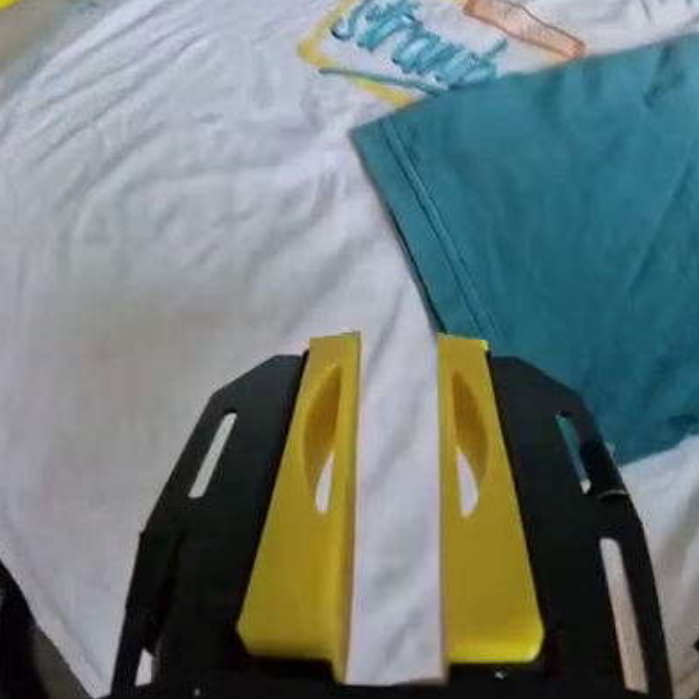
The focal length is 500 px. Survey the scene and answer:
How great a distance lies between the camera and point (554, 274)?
28.8 cm

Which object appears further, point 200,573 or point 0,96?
point 0,96

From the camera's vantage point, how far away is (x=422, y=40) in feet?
1.139

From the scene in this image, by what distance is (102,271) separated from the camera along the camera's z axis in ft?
1.125

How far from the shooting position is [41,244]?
361 mm

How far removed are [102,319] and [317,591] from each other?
323 mm

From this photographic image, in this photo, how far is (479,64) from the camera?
0.332 meters

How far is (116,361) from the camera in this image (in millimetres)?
324

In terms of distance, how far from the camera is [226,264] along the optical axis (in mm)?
326

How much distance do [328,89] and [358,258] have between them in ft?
0.471

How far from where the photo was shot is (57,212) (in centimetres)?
36.5

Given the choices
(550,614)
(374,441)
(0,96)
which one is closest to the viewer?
(550,614)

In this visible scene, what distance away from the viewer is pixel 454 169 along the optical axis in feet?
1.029

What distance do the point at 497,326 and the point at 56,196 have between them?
361mm

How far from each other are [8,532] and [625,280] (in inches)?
18.53

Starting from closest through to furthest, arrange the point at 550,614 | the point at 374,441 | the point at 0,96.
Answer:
the point at 550,614 < the point at 374,441 < the point at 0,96

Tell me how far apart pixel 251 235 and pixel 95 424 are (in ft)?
0.543

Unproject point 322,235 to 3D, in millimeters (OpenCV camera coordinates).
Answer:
(-18, -73, 319)

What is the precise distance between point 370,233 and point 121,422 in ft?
0.670

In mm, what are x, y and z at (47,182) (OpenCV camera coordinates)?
(-261, -142, 377)

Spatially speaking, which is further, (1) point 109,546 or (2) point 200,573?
(1) point 109,546

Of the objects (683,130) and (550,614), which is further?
(683,130)

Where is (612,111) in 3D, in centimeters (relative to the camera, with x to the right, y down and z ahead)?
(18.5, -17.1, 30.4)
